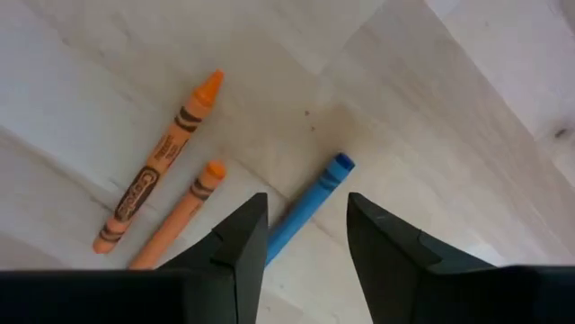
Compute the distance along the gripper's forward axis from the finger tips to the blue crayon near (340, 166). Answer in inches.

0.4 in

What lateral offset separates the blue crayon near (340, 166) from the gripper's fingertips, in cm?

right by 1.1 cm

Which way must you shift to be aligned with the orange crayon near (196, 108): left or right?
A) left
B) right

A

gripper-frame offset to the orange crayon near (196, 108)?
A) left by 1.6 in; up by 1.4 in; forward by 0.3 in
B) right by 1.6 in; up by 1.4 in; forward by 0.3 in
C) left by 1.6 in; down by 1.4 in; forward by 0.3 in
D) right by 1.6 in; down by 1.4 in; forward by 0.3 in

A

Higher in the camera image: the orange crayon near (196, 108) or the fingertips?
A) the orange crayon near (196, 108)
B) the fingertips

A

